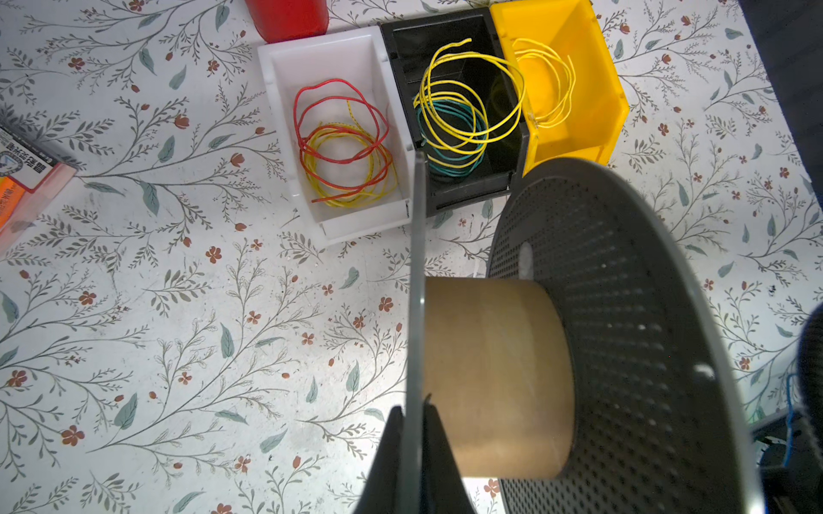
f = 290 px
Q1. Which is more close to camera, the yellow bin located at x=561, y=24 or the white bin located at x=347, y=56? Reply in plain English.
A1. Weighing the yellow bin located at x=561, y=24 against the white bin located at x=347, y=56 for camera distance, the nearer is the white bin.

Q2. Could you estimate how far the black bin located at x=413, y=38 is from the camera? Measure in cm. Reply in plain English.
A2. The camera is separated from the black bin located at x=413, y=38 by 29.9 centimeters.

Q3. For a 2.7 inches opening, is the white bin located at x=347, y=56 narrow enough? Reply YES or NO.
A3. NO

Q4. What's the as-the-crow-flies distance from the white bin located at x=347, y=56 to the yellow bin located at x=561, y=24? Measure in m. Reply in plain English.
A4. The straight-line distance between the white bin located at x=347, y=56 and the yellow bin located at x=561, y=24 is 0.261 meters.

